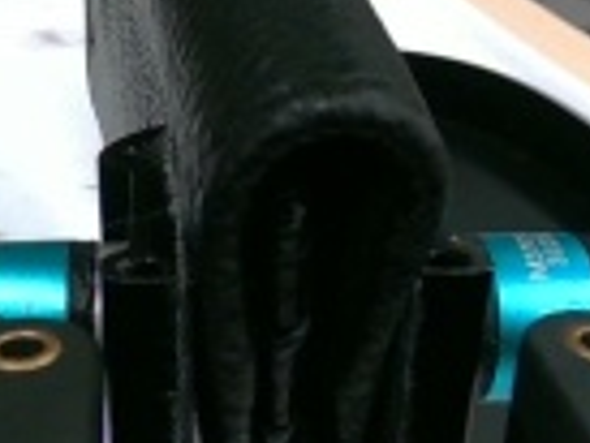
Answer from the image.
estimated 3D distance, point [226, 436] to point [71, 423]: 0.8in.
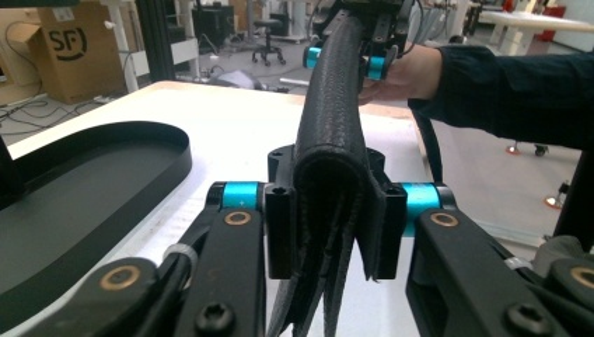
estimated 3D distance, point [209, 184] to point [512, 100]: 14.2in.
